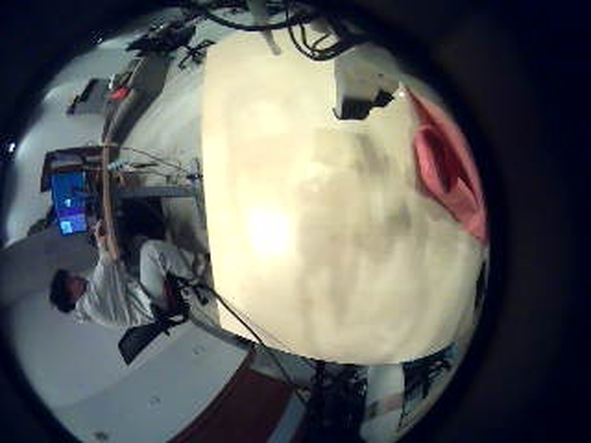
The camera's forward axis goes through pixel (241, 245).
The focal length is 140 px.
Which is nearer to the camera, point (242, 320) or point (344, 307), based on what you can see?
point (344, 307)

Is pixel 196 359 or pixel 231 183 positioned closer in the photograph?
pixel 231 183

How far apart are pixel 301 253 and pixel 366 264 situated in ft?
0.288

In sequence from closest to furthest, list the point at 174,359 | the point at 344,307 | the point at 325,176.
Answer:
the point at 325,176, the point at 344,307, the point at 174,359

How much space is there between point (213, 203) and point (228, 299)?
192 mm

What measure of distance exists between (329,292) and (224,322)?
0.790 ft

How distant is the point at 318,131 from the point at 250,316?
0.321m

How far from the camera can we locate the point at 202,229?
51.46 inches

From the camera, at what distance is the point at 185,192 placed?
0.985 m

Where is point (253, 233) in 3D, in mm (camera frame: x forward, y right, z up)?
(207, 19, 18)

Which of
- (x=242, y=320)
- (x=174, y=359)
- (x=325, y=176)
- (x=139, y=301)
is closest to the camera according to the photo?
(x=325, y=176)

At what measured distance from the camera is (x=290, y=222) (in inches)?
6.87

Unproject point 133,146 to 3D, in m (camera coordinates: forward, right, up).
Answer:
(1.870, -2.115, 1.952)

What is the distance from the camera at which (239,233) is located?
0.220m

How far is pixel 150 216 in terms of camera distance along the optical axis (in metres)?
1.485

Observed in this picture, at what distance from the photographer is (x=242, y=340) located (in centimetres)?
139.9

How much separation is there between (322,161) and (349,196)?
0.053 meters

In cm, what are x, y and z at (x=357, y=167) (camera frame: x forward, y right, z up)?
(11.4, 13.3, 9.1)

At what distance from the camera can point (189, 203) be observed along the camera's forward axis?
132.9 centimetres

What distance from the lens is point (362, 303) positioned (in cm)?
14.4

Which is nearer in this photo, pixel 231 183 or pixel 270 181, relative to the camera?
pixel 270 181

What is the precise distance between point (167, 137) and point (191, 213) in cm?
112.9

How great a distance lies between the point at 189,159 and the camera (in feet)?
3.995
